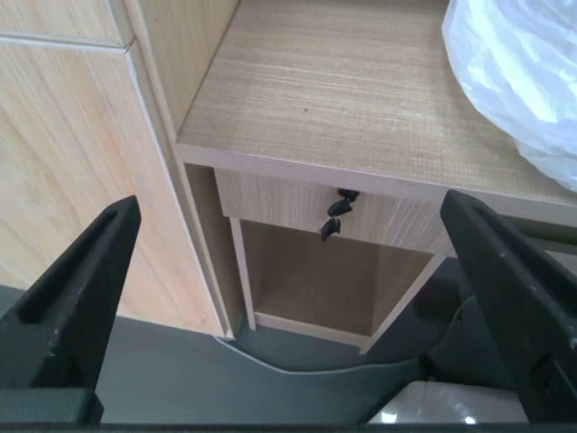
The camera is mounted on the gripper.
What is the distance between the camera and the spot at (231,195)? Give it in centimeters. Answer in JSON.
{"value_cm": 46.3}
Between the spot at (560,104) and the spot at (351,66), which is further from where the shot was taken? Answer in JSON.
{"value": "spot at (351,66)"}
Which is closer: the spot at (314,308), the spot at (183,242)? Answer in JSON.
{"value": "spot at (183,242)"}
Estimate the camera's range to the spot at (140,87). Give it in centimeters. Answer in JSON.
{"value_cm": 30.7}
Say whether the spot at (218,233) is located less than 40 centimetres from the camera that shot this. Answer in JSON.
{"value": false}
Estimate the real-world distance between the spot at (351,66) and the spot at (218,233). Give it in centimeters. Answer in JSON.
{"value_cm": 30.2}
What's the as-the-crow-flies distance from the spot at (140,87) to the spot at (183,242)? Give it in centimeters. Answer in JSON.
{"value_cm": 26.2}
